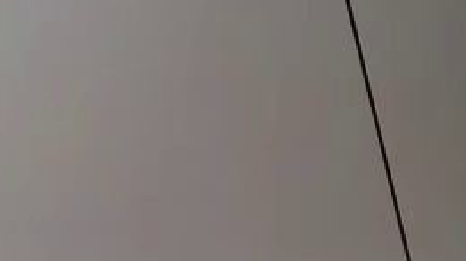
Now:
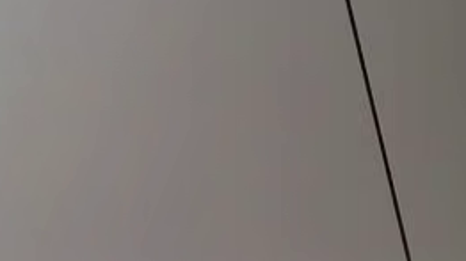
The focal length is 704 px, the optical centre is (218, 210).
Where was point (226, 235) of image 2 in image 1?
[226, 235]
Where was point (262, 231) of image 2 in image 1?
[262, 231]
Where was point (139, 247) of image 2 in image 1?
[139, 247]
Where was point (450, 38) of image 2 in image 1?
[450, 37]
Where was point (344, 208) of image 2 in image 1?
[344, 208]
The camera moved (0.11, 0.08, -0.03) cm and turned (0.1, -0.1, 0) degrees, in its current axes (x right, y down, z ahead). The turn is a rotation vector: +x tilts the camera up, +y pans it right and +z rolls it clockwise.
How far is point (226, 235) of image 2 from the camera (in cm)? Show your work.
Match in image 1: (226, 235)
Lens distortion: small
With the camera's turn undone = (226, 235) rotated by (-0.1, 0.1, 0) degrees = (227, 236)
Parallax in x = 227 - 226 = 1 px, too small to triangulate
Depth by eye ~ 51.3 cm
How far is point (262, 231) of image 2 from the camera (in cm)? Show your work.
Match in image 1: (262, 231)
Lens distortion: small
With the camera's turn undone = (262, 231) rotated by (-0.1, 0.1, 0) degrees = (263, 232)
Parallax in x = 263 - 262 = 1 px, too small to triangulate
Depth by eye ~ 52.6 cm
